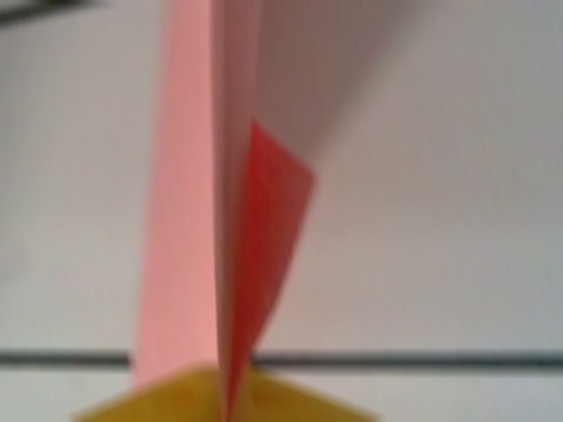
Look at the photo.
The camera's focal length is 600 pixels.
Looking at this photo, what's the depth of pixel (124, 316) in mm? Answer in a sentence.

The distance between the lens and pixel (124, 316) is 165 millimetres.

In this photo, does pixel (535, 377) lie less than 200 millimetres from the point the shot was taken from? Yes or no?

Yes.

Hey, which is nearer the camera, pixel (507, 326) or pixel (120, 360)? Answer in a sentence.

Measured from the camera, the closer of pixel (507, 326) and pixel (120, 360) is pixel (507, 326).

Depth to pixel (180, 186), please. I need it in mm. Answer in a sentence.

The distance from the camera to pixel (180, 186) is 152 millimetres.

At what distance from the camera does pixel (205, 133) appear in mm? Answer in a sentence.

Judging by eye, pixel (205, 133) is 148 millimetres from the camera.

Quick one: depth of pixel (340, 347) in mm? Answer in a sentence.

Seen from the camera, pixel (340, 347) lies at a depth of 153 millimetres.

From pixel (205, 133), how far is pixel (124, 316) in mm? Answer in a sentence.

The segment joining pixel (205, 133) and pixel (124, 316) has a length of 57 millimetres.

